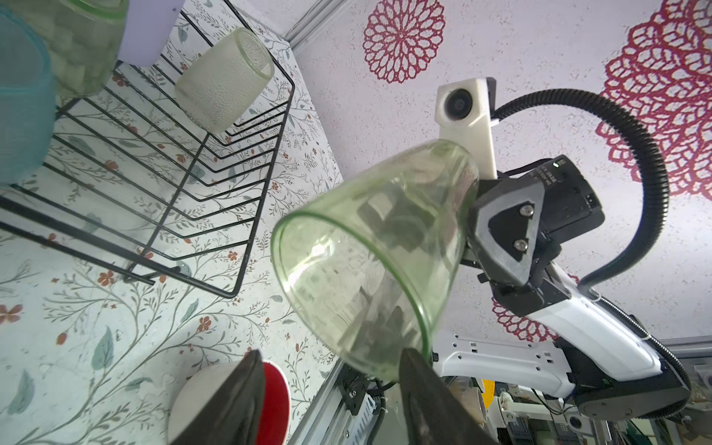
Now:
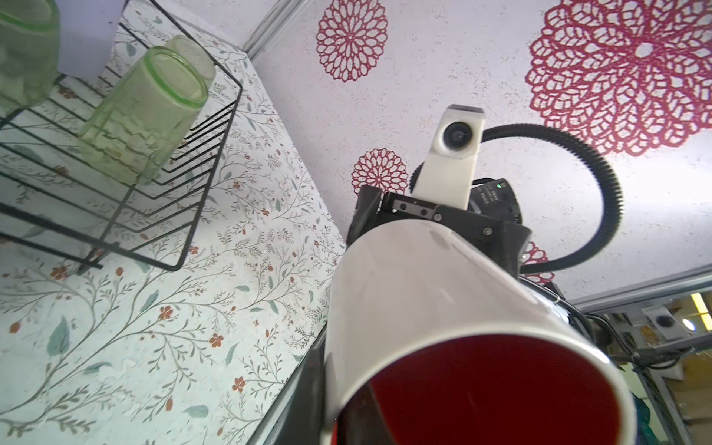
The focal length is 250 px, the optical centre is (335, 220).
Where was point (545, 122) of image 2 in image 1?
[612, 151]
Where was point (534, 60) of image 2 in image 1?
[609, 81]
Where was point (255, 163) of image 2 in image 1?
[293, 163]
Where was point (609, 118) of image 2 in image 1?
[688, 155]
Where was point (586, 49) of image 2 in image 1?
[673, 75]
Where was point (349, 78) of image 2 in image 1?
[395, 79]
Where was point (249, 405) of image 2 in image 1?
hidden
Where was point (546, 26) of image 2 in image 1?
[629, 44]
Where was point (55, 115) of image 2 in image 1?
[108, 104]
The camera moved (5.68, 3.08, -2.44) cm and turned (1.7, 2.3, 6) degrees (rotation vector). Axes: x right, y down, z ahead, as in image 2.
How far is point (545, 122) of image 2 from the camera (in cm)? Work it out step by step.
In image 1: (612, 151)
Lens distortion: small
Without the rotation = (612, 151) rotated by (-1.7, -2.3, -6) degrees = (581, 135)
Shift in x = 581 - 545 = 36 px
Pixels from centre = 581 - 335 = 246 px
Depth = (focal length × move right - pixels from centre × move ahead) / shift = (250 × 5.68 - 246 × (-2.44)) / 36 = (1420 - (-600.24)) / 36 = 2020.24 / 36 = 56.1 cm
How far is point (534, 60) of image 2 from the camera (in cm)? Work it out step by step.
In image 1: (609, 81)
Lens distortion: small, but non-square pixels can throw off triangulation
Depth ≈ 54.5 cm
